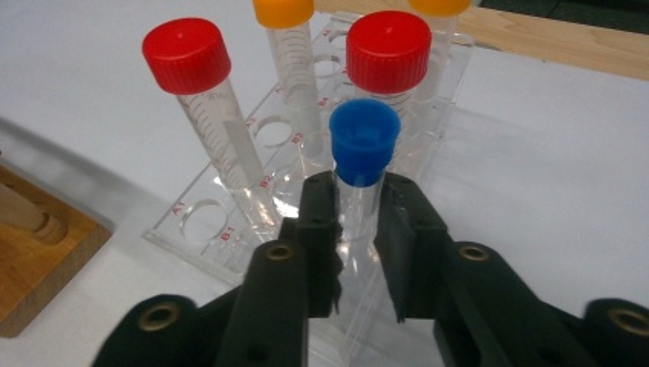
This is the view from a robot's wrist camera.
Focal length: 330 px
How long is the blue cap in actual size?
I make the blue cap about 2cm.
